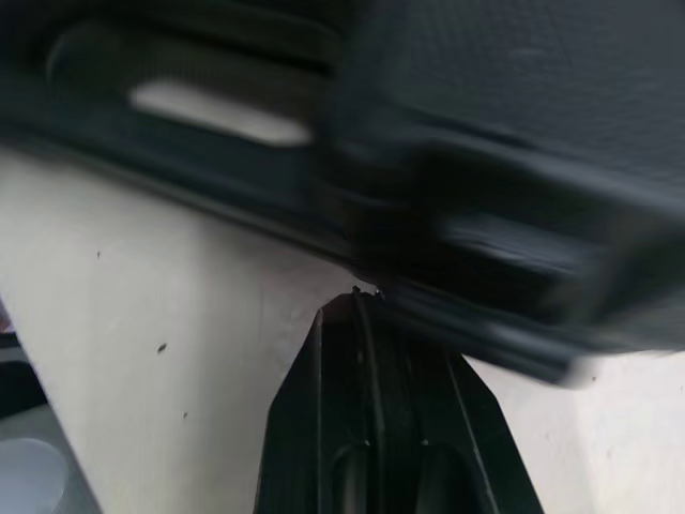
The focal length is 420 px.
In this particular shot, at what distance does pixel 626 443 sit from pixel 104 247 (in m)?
0.137

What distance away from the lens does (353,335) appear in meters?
0.069

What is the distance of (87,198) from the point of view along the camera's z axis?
117 mm

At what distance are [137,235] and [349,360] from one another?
0.252 ft

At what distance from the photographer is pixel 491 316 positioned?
0.219 feet

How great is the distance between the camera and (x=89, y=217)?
4.63 inches

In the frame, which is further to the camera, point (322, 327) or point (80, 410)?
point (80, 410)

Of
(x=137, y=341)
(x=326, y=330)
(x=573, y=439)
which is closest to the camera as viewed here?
(x=326, y=330)

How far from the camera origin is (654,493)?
0.293ft

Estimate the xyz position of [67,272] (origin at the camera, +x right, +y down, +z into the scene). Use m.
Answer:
(-0.075, 0.004, 0.118)

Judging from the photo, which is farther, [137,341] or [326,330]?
[137,341]

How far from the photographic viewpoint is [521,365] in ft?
0.251

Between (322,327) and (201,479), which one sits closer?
(322,327)

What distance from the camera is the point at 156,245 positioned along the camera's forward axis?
11.4 centimetres

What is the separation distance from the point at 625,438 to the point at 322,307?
75mm

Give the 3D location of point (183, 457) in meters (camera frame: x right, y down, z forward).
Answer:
(-0.038, 0.049, 0.103)

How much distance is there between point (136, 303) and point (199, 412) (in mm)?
34

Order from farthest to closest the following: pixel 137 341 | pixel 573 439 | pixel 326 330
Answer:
pixel 137 341, pixel 573 439, pixel 326 330

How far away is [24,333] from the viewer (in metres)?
0.115

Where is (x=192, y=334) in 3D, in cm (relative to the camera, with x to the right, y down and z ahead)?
(-3.8, 2.0, 11.0)

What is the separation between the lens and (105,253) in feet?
0.383

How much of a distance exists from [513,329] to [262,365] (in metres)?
0.062
